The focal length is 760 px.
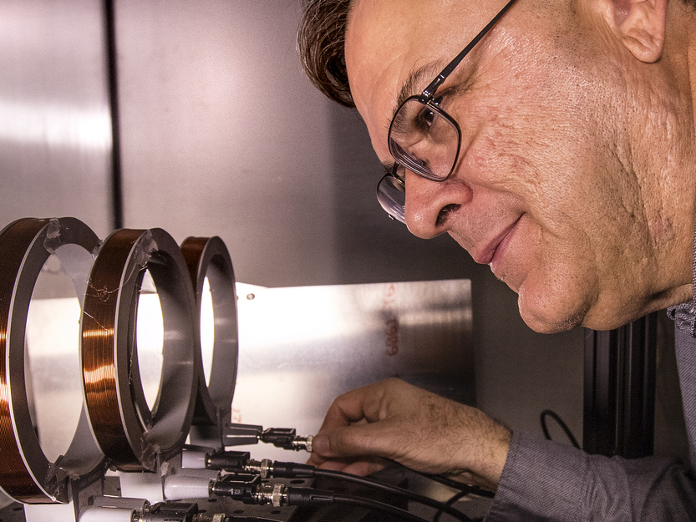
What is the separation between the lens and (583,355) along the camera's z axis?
120 cm

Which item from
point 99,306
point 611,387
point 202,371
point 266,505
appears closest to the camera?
point 99,306

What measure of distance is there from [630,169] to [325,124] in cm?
64

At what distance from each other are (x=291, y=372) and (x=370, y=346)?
136mm

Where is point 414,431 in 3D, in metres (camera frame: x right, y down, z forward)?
(0.10, 0.24, 1.04)

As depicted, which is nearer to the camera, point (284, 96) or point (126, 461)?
point (126, 461)

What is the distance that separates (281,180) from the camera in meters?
1.25

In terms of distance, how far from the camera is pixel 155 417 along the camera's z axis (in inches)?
34.5

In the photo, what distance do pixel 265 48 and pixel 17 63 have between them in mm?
345

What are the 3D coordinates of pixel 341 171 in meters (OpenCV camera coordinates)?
(0.00, -0.14, 1.24)

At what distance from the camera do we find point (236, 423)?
3.67ft

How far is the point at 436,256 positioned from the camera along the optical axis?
123 cm

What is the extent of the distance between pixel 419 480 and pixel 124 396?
2.18 ft

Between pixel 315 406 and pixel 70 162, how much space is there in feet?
1.73

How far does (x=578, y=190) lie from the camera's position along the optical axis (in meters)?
0.69

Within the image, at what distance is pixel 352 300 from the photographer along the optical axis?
1242mm

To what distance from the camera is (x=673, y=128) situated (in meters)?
0.69

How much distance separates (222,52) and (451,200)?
63 centimetres

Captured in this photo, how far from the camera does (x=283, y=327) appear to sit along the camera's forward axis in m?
1.24

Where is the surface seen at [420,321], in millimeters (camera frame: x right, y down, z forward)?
(124, 102, 1242)

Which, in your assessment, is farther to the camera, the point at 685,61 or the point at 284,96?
the point at 284,96

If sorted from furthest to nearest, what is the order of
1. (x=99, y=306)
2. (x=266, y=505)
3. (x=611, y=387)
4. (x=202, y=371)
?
(x=611, y=387) > (x=202, y=371) > (x=266, y=505) > (x=99, y=306)

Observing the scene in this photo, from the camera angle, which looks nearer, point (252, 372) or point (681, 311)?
point (681, 311)
